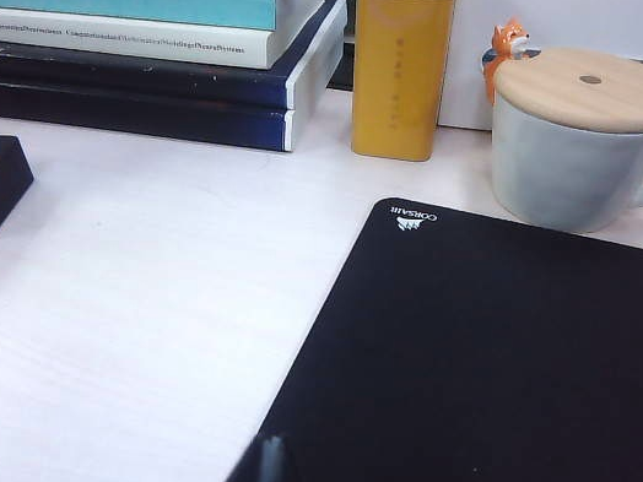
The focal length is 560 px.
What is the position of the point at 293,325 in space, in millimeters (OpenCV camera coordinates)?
(-14, 42, 281)

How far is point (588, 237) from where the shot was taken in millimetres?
328

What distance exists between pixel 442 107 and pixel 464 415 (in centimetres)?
26.9

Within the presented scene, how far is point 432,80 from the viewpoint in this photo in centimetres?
36.6

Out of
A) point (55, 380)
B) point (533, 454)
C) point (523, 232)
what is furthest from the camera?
point (523, 232)

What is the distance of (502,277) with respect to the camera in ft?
0.991

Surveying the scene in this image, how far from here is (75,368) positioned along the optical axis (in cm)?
26.0

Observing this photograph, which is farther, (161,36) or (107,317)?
(161,36)

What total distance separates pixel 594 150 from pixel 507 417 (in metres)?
0.147

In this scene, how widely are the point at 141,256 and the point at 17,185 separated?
10.8 centimetres

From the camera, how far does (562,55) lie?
34.0cm

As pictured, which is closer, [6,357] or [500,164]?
[6,357]

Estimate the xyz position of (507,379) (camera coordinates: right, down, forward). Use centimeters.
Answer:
(8.2, 6.1, 25.0)

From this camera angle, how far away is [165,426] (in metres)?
0.236

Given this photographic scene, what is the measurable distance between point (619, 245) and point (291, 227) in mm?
191

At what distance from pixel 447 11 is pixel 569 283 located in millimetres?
178

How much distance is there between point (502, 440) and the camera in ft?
0.741

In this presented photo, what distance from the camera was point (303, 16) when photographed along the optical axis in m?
0.470

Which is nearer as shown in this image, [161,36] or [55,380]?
[55,380]

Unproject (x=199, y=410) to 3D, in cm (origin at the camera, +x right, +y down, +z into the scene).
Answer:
(-5.2, 7.3, 24.2)

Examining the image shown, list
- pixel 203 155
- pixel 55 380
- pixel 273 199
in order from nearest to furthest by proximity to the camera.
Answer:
pixel 55 380 → pixel 273 199 → pixel 203 155

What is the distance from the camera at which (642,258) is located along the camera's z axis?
1.034 feet
